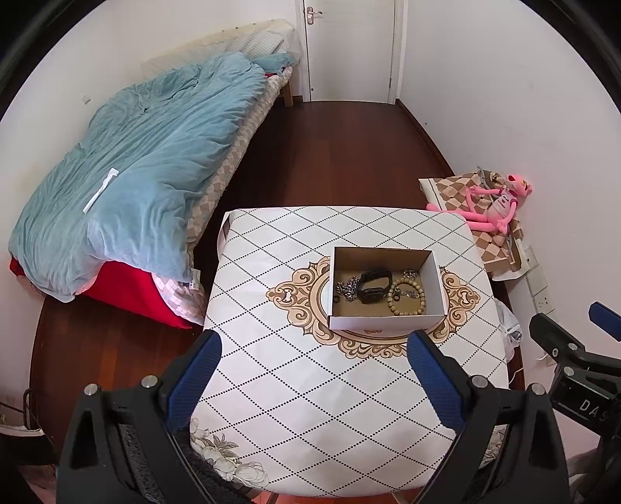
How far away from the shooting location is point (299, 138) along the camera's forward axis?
5.099 ft

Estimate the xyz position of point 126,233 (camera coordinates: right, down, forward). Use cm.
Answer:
(-37.2, -6.0, 36.7)

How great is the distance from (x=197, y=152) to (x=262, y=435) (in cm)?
65.7

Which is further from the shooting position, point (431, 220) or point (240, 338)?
point (431, 220)

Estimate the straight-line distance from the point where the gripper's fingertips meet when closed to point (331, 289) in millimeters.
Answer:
216

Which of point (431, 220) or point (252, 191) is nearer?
point (431, 220)

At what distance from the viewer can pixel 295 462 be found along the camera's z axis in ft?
0.88

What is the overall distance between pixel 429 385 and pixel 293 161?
1492mm

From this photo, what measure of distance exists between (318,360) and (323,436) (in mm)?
125

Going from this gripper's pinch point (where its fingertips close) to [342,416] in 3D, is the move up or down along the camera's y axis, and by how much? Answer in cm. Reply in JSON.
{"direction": "down", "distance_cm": 19.7}

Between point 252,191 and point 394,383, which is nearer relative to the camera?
point 394,383

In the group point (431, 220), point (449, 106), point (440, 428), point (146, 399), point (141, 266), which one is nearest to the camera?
point (146, 399)

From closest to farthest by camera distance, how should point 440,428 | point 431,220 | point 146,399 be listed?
point 146,399 → point 440,428 → point 431,220

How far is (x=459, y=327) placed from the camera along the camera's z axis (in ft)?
1.20

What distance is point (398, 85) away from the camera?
5.753 feet

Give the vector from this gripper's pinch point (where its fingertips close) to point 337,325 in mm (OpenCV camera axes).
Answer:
(39, 61, 229)

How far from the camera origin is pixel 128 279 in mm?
489

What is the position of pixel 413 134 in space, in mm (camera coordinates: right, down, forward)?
(816, -1040, 1591)

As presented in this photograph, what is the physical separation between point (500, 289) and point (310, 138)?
151.2 cm

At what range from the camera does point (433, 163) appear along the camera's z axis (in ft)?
4.50

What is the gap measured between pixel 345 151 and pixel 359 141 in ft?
0.62

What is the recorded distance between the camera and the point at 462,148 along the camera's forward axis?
1.03 meters

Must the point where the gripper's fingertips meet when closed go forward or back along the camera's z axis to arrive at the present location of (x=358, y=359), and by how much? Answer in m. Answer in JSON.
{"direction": "forward", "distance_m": 0.224}

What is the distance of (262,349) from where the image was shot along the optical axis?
37.0 cm

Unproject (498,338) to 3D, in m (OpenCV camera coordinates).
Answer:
(0.363, 0.145, 0.342)

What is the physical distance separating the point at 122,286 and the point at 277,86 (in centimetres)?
138.7

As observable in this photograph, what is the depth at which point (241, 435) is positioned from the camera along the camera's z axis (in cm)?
29.0
